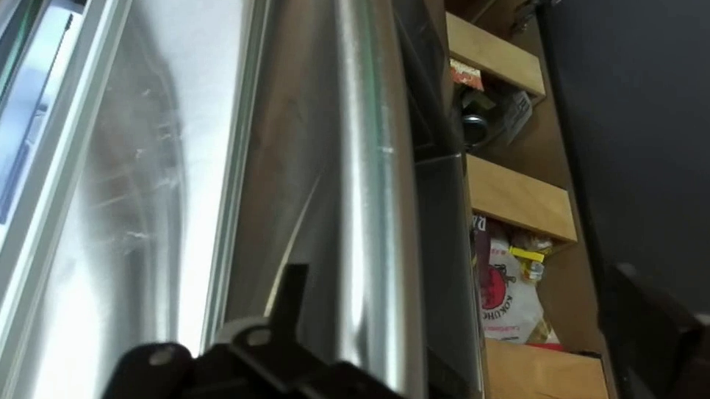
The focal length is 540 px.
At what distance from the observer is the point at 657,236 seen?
81.6 centimetres

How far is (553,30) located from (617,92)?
26.2 cm

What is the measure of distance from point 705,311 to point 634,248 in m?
0.14

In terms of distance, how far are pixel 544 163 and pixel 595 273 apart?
252mm

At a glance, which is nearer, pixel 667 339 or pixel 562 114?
pixel 667 339

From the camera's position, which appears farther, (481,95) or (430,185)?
(481,95)

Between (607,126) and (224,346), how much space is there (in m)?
0.98

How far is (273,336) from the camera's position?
11.6 centimetres

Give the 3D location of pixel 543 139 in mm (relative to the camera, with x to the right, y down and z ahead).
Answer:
(370, -116, 1069)

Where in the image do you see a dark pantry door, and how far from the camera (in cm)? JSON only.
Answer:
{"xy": [678, 105], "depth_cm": 86.0}

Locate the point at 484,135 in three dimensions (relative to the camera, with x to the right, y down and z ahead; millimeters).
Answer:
(277, -136, 1161)

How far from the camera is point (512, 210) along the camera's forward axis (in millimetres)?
888

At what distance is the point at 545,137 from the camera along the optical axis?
1.07 metres

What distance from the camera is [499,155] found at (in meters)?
1.15

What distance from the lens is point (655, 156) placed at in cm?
86.2

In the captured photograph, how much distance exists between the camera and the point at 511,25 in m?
1.26

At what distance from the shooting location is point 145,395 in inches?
3.73

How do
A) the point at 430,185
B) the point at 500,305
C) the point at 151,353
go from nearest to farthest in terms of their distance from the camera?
the point at 151,353 < the point at 430,185 < the point at 500,305
